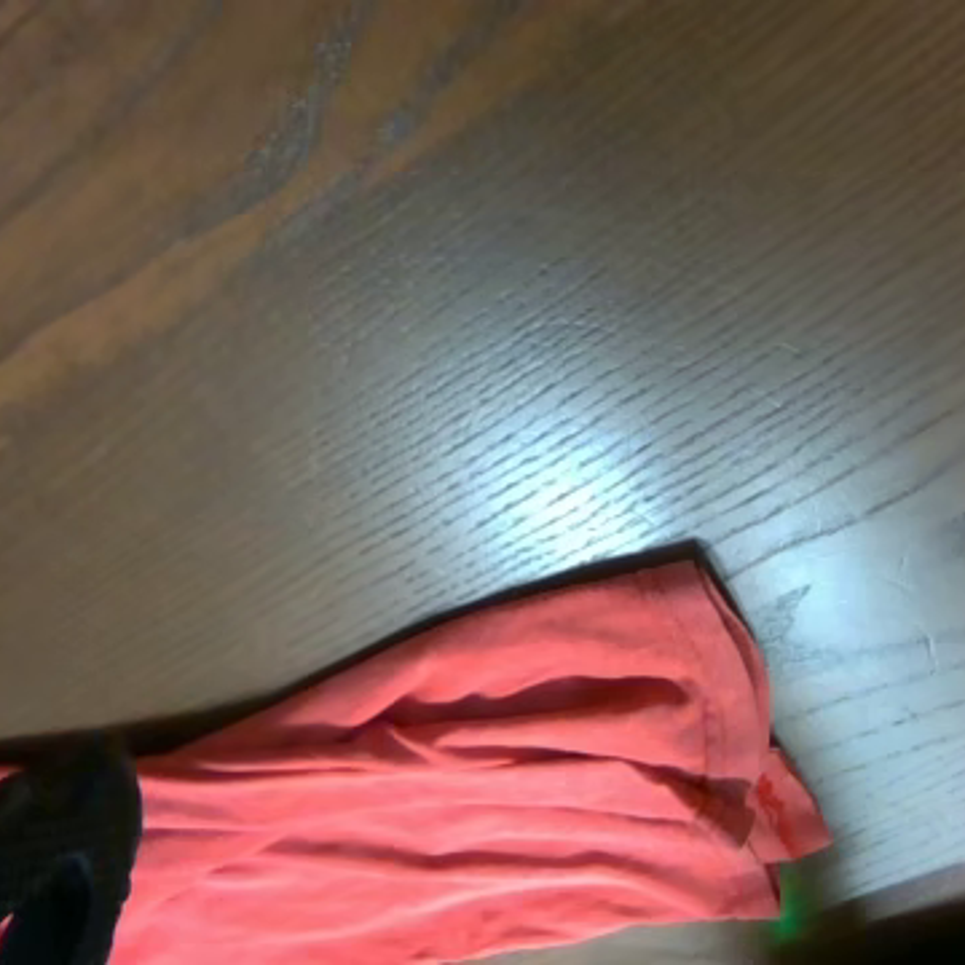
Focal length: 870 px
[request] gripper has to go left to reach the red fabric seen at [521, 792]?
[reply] yes
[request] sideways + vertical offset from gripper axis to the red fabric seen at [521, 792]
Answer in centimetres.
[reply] 1.5 centimeters to the left, 17.3 centimeters down
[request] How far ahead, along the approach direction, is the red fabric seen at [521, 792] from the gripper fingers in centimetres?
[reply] 17.8 centimeters
